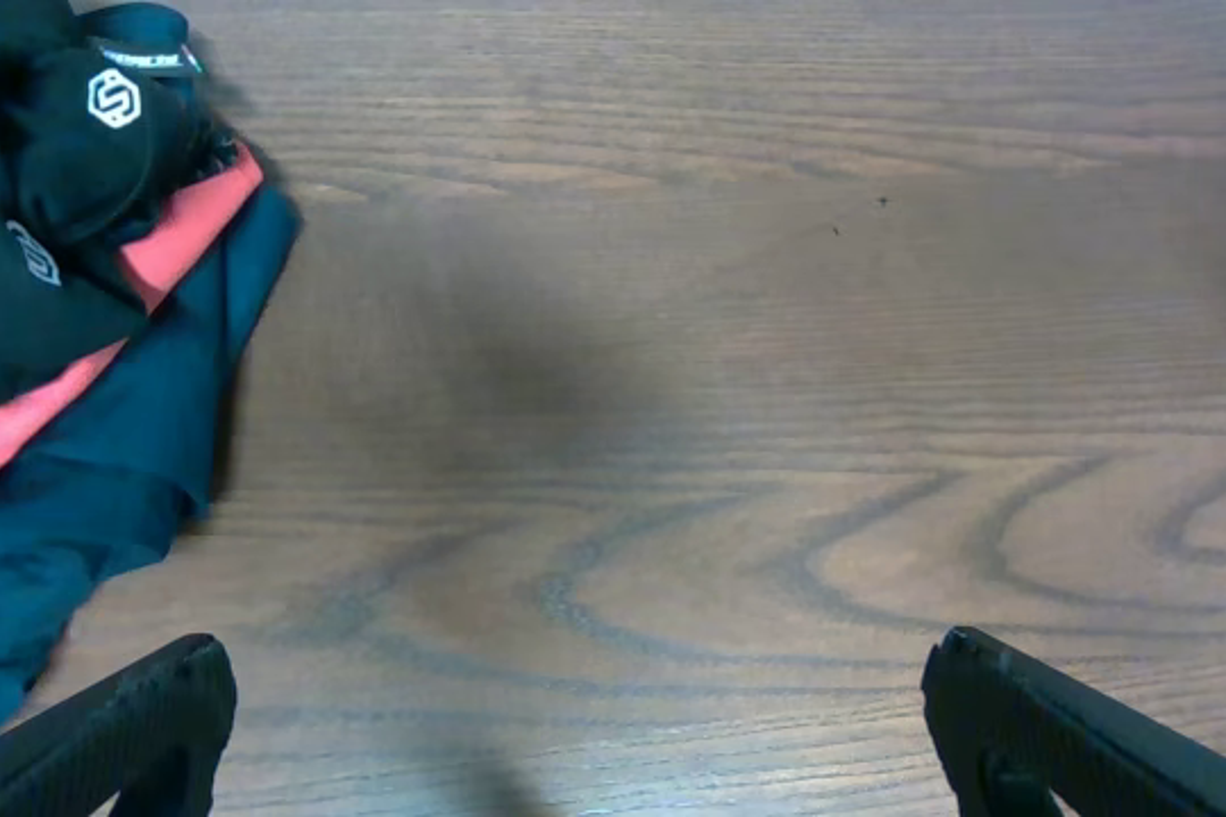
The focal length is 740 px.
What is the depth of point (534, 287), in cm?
38.1
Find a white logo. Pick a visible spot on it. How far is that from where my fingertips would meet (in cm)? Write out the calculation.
Where the fingertips would meet: at (575, 670), depth ≈ 9.5 cm
White logo: at (114, 103), depth ≈ 26.7 cm
Ahead = object depth - fingertip depth = 26.7 - 9.5 = 17.2 cm
Right of the fingertips ≈ -17.0 cm
Down from the fingertips ≈ -14.6 cm
Straight-line distance = √(ahead² + right² + down²) = √(17.2² + (-17.0)² + (-14.6)²) = 28.2 cm
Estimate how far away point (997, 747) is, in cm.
8.1
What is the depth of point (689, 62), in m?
0.447
